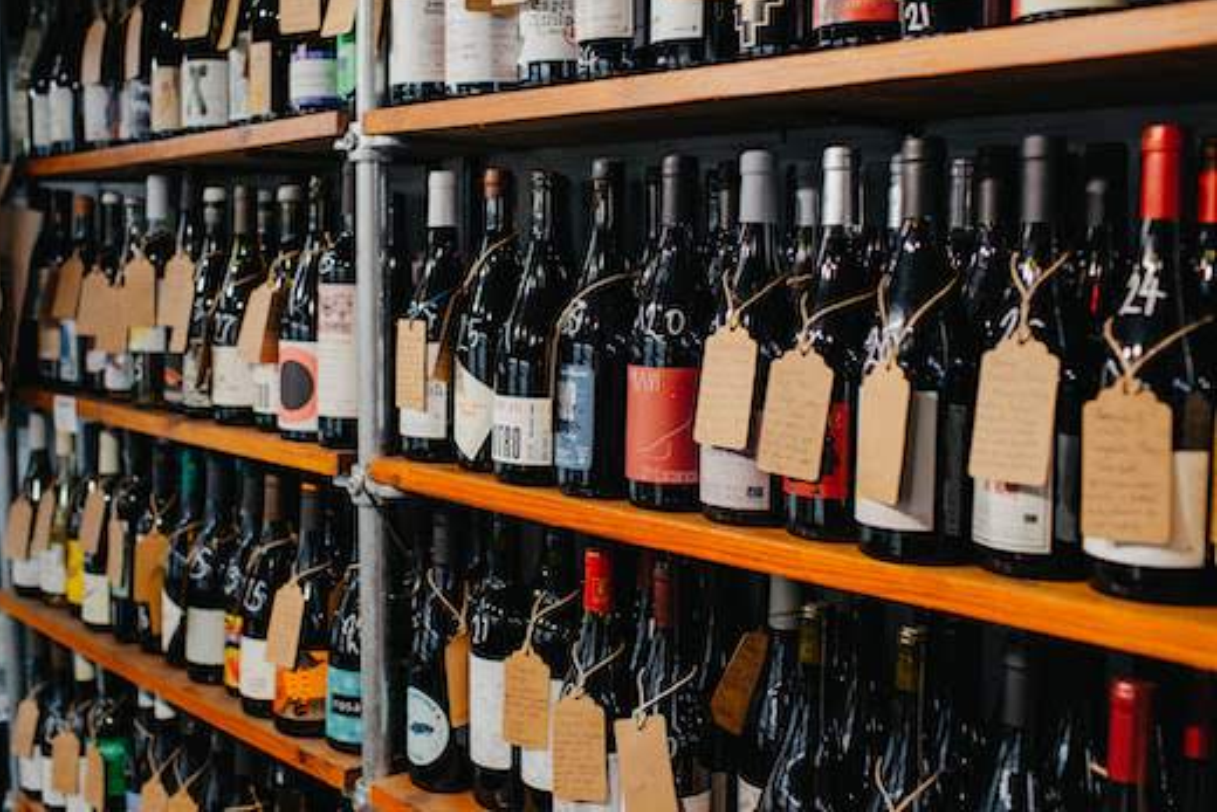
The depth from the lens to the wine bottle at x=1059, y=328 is 4.7 ft.
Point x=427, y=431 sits 6.0 ft from the camera.
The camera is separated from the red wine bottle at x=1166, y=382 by 4.3 ft.
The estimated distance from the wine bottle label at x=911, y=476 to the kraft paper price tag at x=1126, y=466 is 0.6 ft.
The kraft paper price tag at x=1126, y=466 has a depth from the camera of 4.1 ft.
